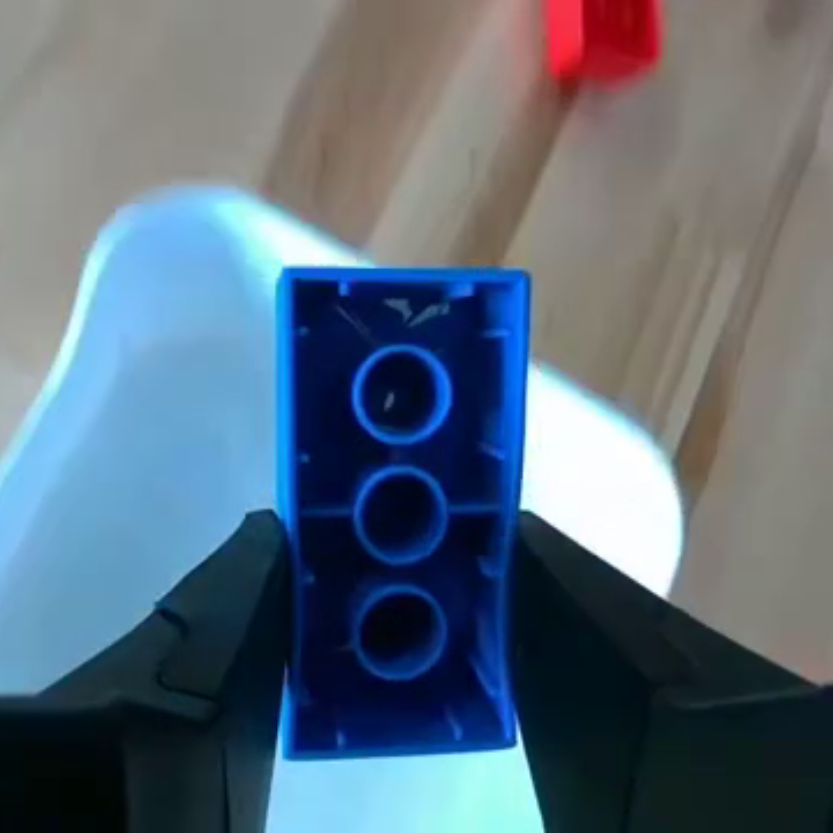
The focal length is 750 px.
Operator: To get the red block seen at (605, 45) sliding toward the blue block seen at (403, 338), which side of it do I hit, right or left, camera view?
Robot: Right.
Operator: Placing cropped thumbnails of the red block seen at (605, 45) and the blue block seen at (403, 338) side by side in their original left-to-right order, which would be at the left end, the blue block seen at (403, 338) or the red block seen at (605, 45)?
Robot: The blue block.
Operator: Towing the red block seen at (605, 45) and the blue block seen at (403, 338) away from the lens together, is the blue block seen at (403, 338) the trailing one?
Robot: Yes.
